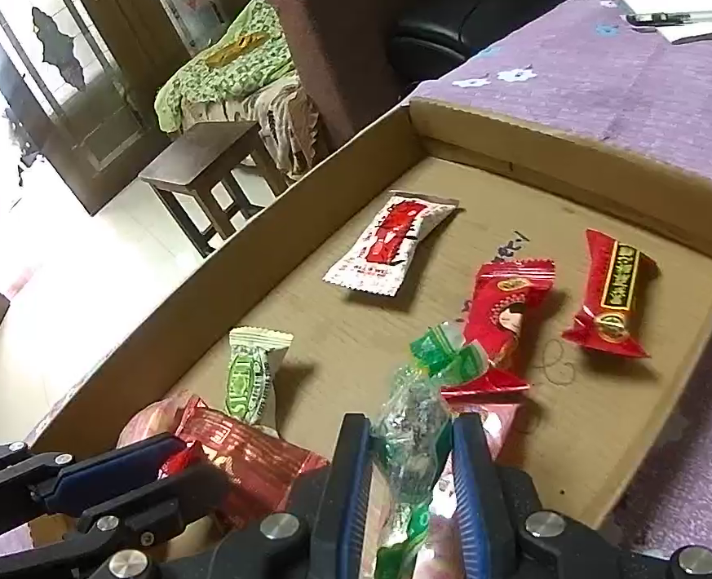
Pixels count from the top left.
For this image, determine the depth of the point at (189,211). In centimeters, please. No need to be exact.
Roughly 169 cm from the viewpoint.
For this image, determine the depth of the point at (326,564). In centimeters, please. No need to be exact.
Roughly 7 cm from the viewpoint.
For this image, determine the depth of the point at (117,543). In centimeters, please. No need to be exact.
Roughly 12 cm from the viewpoint.
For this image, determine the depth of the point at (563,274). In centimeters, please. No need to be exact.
Roughly 20 cm from the viewpoint.
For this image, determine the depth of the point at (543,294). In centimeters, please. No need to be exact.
Roughly 19 cm from the viewpoint.
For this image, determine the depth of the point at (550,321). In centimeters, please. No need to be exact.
Roughly 19 cm from the viewpoint.
